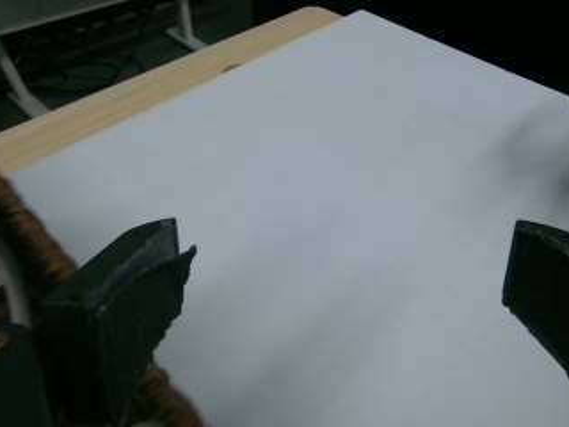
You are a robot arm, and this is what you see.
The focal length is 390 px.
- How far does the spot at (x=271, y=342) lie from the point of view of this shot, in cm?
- 27.2 centimetres
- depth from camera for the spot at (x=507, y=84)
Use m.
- 0.498 metres
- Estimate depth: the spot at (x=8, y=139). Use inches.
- 17.0 inches
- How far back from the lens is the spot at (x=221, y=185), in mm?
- 368 millimetres
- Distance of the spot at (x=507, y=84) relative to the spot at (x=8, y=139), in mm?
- 608 millimetres
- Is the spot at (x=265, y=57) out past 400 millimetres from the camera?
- Yes
